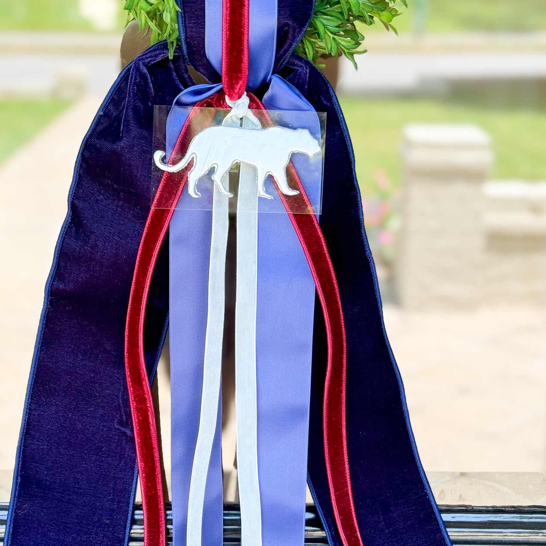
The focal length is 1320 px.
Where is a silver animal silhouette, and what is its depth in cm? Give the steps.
Position in the image: (242, 150)
Endpoints: (155, 162), (321, 147)
Size in the image = sqrt((321 - 155)^2 + (162 - 147)^2) = 167 px
True size ≈ 10.8 cm
Depth = focal length * true size / size in the image = 1320 * 10.8 / 167 = 85.4 cm
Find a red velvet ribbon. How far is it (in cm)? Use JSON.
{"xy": [306, 243], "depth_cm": 89.6}
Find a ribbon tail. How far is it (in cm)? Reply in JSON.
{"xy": [333, 398], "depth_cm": 93.7}
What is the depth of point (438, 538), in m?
0.963
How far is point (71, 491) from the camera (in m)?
0.941
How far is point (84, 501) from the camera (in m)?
0.945
